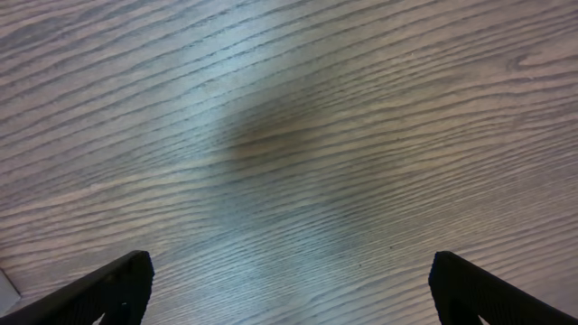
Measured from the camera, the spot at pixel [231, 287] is 26.9cm away.
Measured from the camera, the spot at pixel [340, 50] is 22.5cm away.
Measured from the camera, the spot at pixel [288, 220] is 25.7cm away.
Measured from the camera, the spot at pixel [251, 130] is 23.4cm away.
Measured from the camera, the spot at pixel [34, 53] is 20.5cm away.
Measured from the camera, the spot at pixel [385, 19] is 22.2cm away.
